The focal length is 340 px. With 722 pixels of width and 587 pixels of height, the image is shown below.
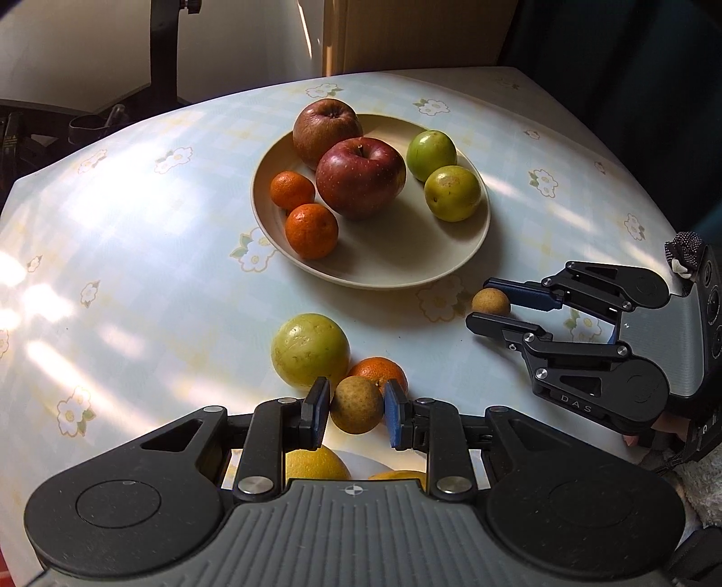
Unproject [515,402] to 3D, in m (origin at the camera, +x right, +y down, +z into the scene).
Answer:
(0.106, 0.066, 0.199)

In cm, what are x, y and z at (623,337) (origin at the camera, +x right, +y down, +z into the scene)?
(16.5, 2.0, 15.8)

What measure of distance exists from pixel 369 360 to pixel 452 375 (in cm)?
6.1

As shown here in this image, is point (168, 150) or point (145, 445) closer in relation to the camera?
point (145, 445)

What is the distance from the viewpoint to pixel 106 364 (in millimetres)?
187

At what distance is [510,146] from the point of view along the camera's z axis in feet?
1.021

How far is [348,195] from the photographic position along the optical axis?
0.674 ft

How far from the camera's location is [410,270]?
0.230 m

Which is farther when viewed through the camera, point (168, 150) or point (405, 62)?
point (405, 62)

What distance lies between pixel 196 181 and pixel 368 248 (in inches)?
6.52

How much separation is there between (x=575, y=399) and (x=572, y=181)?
0.873ft

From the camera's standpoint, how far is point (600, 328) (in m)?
0.227

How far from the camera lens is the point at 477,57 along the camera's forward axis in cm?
40.9

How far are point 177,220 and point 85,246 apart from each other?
0.321 ft

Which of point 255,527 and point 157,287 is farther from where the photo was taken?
point 157,287

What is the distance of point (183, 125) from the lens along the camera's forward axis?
296 millimetres

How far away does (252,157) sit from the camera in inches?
10.78
